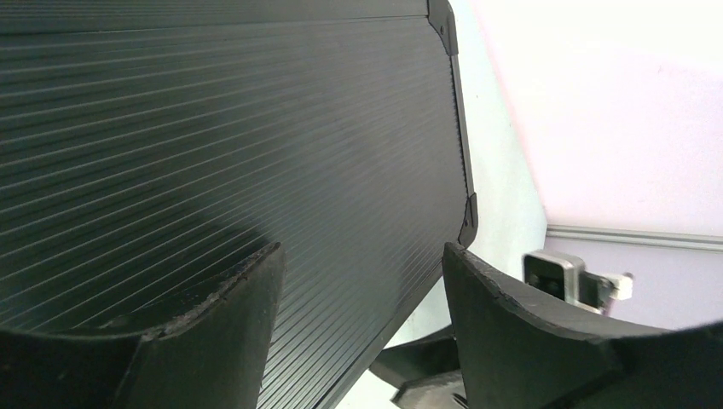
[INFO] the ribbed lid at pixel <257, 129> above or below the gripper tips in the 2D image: Above
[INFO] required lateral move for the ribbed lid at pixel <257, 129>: Left
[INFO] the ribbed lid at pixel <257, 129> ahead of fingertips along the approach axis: 28mm
